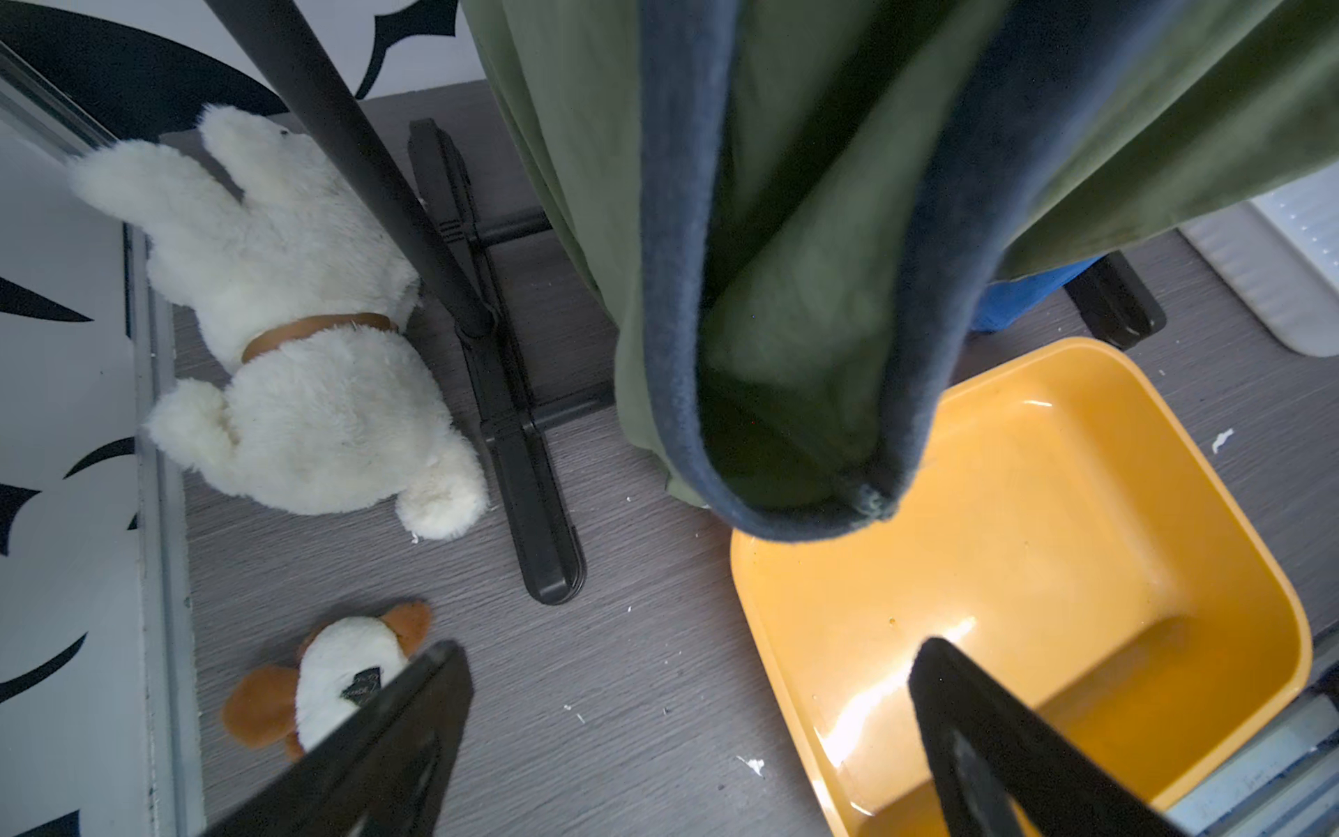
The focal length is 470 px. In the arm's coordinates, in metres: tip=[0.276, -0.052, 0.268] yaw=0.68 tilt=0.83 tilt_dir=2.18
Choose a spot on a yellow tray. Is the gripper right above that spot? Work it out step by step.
Yellow tray: at (1071, 547)
Spot straight below the gripper: (653, 612)
Gap right in the image ≈ 0.335 m
Gap up in the image ≈ 0.043 m
Image right, in the arm's axes = (cos(yaw), sin(yaw)) = (cos(0.68), sin(0.68)) = (0.778, 0.629)
Image up, in the arm's axes = (-sin(yaw), cos(yaw)) = (-0.629, 0.778)
Move = gap right × image right + gap up × image up = 0.335 × (0.778, 0.629) + 0.043 × (-0.629, 0.778) = (0.234, 0.244) m
Target = tip + move = (0.276, -0.052) + (0.234, 0.244) = (0.510, 0.192) m
Distance to move = √(0.234² + 0.244²) = 0.338 m
Lined up (within 0.02 m)? 0.338 ≥ 0.02, so no
